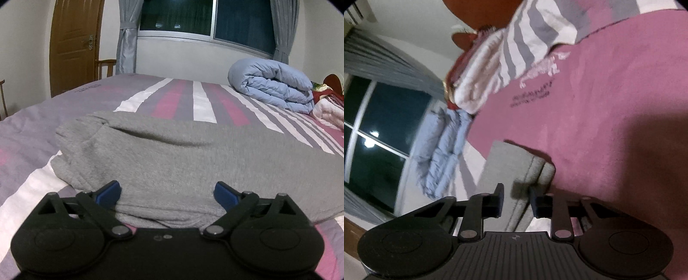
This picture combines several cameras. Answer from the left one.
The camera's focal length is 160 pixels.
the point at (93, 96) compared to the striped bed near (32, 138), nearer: the striped bed near (32, 138)
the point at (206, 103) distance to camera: 50.3 centimeters
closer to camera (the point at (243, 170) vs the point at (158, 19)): the point at (243, 170)
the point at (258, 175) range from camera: 19.1 centimeters
